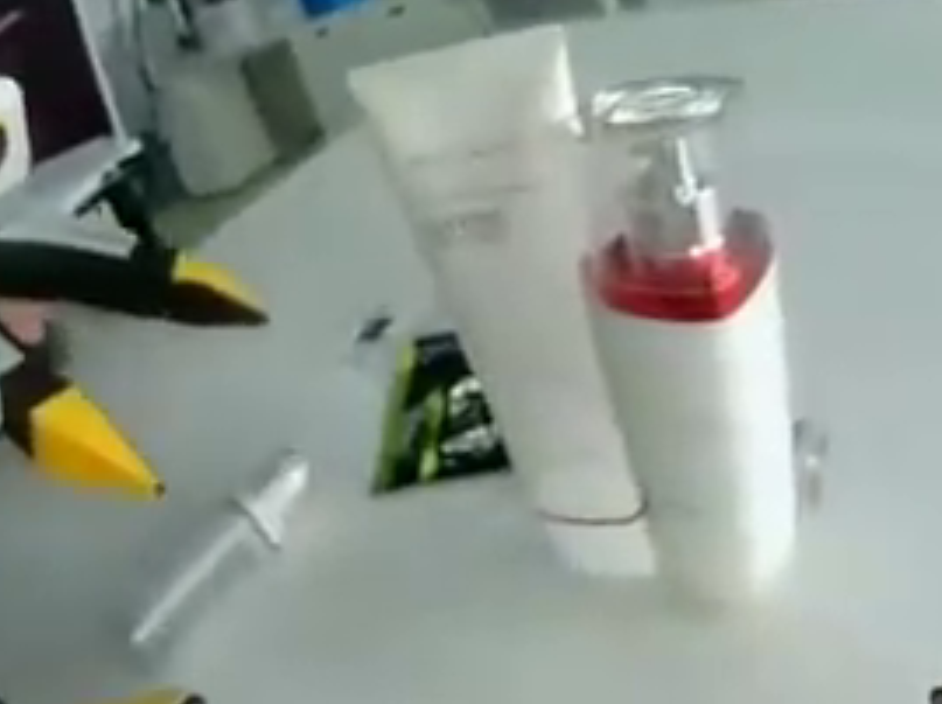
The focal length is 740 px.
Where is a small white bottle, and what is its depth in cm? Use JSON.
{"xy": [684, 271], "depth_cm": 17.2}
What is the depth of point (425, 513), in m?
0.320
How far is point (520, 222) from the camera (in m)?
0.186
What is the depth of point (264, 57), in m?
3.131
